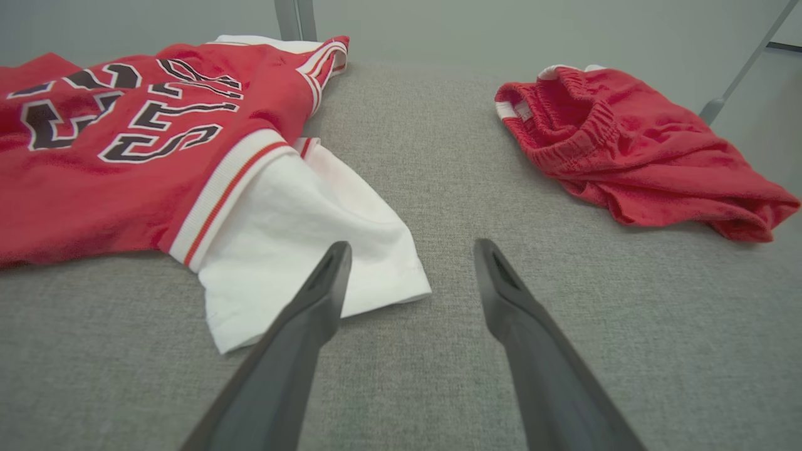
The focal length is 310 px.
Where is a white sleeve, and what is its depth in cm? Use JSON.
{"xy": [307, 205], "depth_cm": 14.5}
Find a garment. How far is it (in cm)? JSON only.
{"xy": [630, 151], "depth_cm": 18.9}
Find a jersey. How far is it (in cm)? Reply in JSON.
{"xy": [140, 135], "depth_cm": 20.0}
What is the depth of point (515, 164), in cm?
22.5
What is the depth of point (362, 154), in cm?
22.0
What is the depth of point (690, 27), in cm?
62.0
